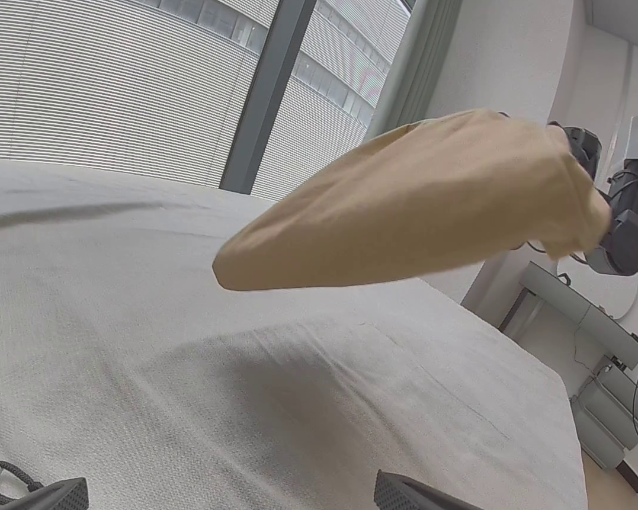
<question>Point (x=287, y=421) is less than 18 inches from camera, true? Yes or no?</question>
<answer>yes</answer>
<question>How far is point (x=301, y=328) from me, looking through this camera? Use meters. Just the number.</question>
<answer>0.371</answer>
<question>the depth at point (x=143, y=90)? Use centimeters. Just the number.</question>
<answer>100.5</answer>
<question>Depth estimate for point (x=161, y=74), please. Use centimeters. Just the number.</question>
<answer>103.9</answer>
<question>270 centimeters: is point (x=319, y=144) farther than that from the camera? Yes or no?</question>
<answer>no</answer>
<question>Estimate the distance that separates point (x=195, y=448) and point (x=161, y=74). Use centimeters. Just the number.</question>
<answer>132.1</answer>
